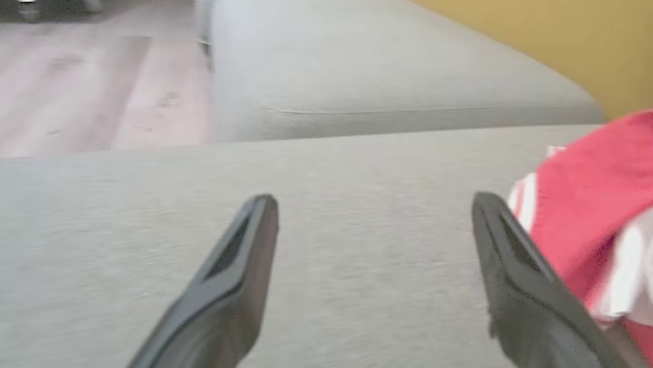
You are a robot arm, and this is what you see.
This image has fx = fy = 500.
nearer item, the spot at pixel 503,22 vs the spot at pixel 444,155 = the spot at pixel 444,155
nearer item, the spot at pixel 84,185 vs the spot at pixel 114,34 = the spot at pixel 84,185
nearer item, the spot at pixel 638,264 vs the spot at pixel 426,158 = the spot at pixel 638,264
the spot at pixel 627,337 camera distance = 22.8 centimeters
